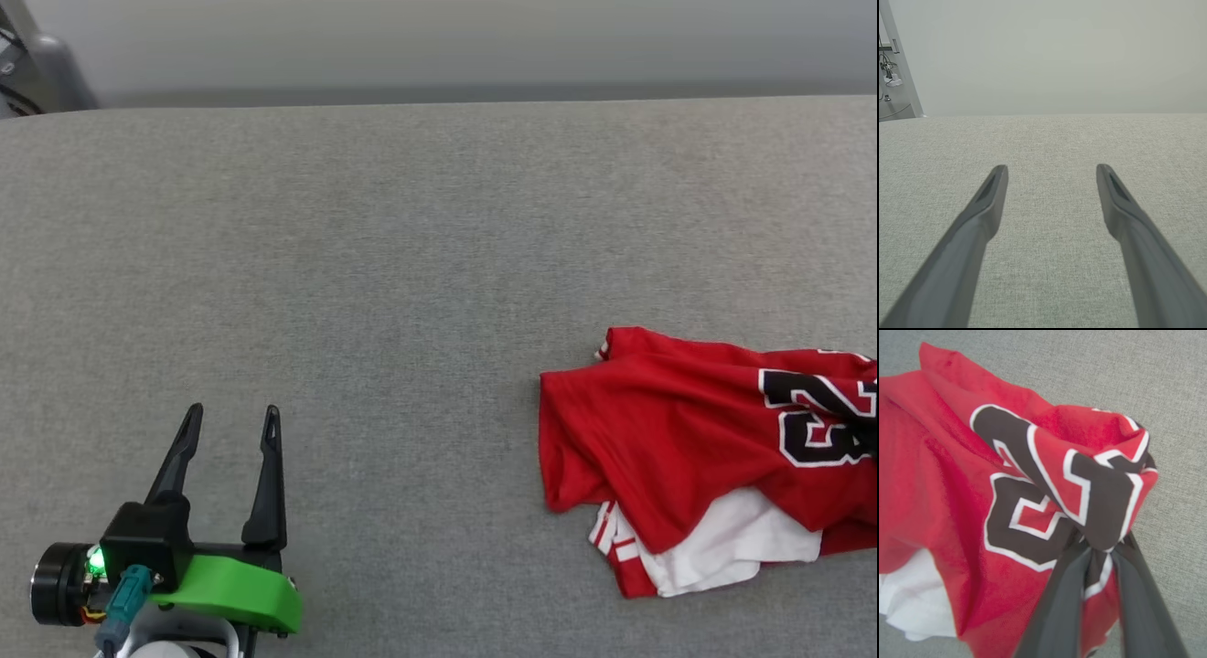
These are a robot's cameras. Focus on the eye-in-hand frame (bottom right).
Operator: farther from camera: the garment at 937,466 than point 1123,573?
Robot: Yes
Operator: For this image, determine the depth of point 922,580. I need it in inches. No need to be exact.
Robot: 5
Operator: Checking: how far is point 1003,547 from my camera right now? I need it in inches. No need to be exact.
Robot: 4
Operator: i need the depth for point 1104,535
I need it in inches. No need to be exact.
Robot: 3
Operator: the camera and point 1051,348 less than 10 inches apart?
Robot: Yes
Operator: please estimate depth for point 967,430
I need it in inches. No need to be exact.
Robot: 5
